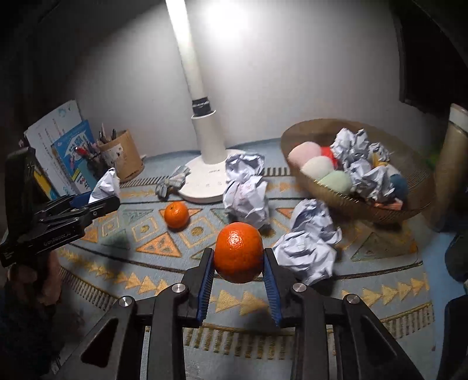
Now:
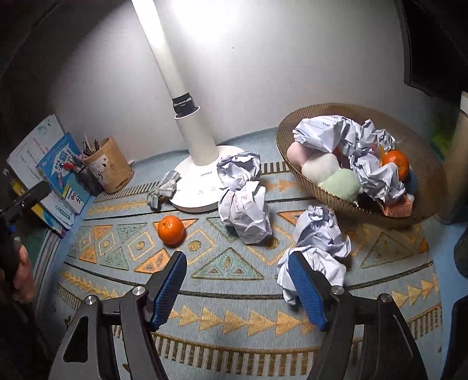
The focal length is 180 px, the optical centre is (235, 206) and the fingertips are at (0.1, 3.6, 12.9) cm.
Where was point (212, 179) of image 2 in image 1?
[219, 176]
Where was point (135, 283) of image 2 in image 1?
[135, 262]
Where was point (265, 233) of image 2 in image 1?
[263, 220]
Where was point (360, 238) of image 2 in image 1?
[351, 235]
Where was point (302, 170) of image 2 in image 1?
[301, 169]
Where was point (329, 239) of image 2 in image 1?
[321, 226]
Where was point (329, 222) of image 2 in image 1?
[322, 212]
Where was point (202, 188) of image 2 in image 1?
[209, 182]
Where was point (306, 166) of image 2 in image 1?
[305, 166]
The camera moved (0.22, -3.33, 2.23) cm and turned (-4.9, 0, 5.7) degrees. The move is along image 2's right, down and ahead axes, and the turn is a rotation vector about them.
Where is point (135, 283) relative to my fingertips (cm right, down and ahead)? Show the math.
In image 1: (135, 262)
Lens distortion: too large to triangulate
Estimated depth ≈ 21.1 cm
Right of the camera ≈ -14.3 cm
Down from the camera ≈ 11.0 cm
Offset = (right, down, depth) − fingertips = (-14.3, 11.0, 21.1) − (0.1, 3.6, 12.9) = (-14.4, 7.4, 8.2) cm
If I closed now, would that point be between the fingertips? no
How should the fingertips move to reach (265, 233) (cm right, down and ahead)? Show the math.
In image 1: (263, 220)
Lens distortion: small
Corrected for the turn = (263, 220) rotated by (4.9, 0, -5.7) degrees = (263, 202)
Shift in y = 202 − 233 = -31 px
Pixels from centre = 202 − 206 = -4 px
Depth = (focal length × move down − pixels from centre × move ahead) ÷ shift = (180 × (-3.33) − (-4) × 2.23) ÷ (-31) = (-599.4 − (-8.92)) ÷ (-31) = -590.48 ÷ (-31) = 19.0 cm
Right of the camera = (x − centre x) × depth ÷ focal length = (265 − 235) × 19.0 ÷ 180 = 3.2 cm
Down from the camera = (y − centre y) × depth ÷ focal length = (233 − 206) × 19.0 ÷ 180 = 2.9 cm
Offset = (right, down, depth) − fingertips = (3.2, 2.9, 19.0) − (0.1, 3.6, 12.9) = (3.1, -0.7, 6.1) cm
If I closed now, would that point be between the fingertips? no
